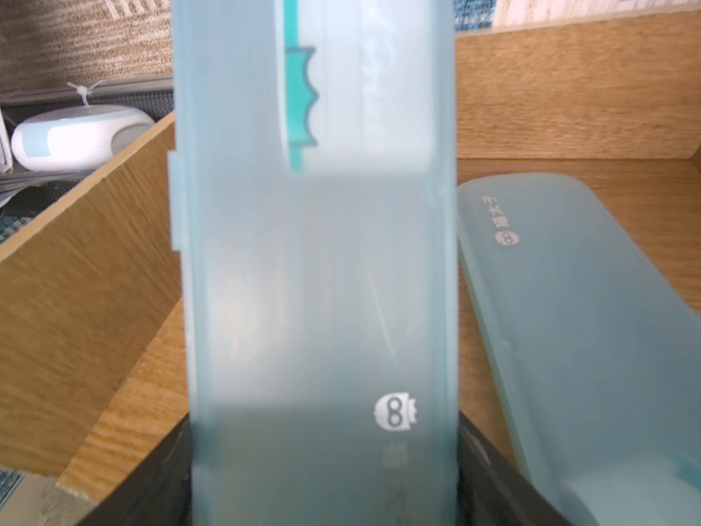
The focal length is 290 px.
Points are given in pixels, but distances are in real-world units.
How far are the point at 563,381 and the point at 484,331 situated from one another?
0.031 metres

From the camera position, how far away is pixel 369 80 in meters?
0.071

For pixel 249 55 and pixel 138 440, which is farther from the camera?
pixel 138 440

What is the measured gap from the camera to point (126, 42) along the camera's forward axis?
280 mm

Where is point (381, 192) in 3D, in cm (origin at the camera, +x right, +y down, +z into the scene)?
(0.7, -1.7, 7.5)

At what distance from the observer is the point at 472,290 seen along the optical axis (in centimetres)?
14.6

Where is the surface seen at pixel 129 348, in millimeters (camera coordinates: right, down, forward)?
(-118, 43, 148)

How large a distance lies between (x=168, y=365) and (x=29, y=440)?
55 mm

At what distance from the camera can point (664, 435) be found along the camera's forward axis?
9.7cm

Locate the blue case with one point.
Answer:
(316, 274)

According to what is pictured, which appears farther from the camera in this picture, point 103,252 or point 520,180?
point 520,180

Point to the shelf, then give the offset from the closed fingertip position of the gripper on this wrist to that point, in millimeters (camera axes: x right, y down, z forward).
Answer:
(48, 296), offset (-117, -38, 16)

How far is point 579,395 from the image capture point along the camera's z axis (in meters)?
0.106

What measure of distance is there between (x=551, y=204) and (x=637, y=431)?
0.350ft

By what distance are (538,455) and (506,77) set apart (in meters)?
0.199

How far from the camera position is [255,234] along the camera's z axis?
0.232 ft

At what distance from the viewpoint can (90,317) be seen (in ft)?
0.418

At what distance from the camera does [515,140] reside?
0.222m

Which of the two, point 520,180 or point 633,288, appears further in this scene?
point 520,180
